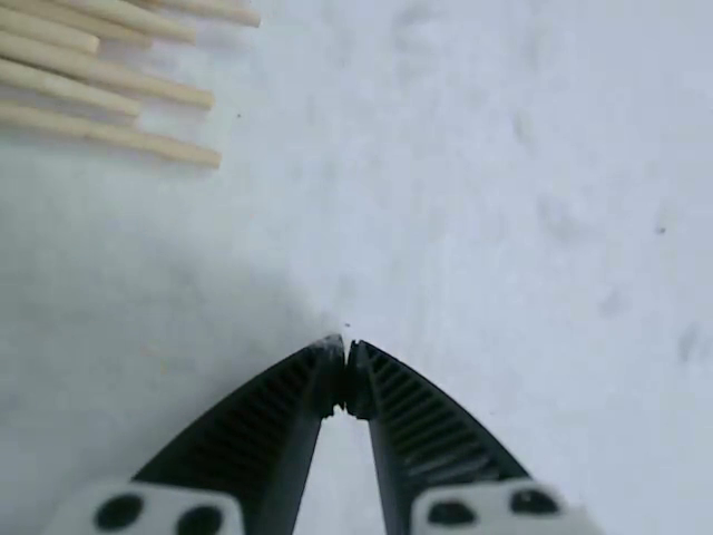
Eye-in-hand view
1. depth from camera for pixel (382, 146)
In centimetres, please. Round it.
16cm
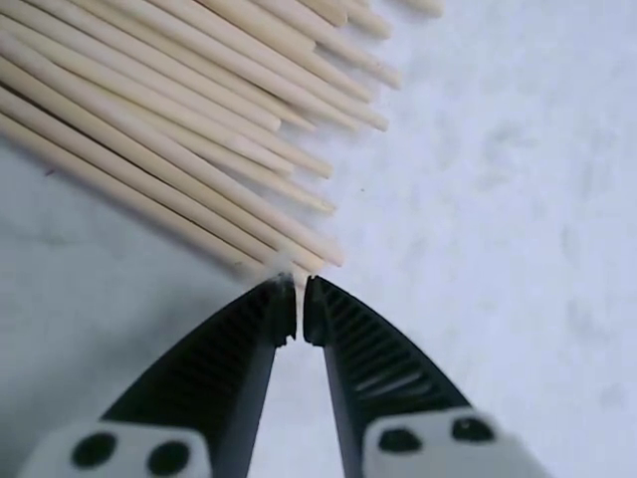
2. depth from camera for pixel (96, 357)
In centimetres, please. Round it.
13cm
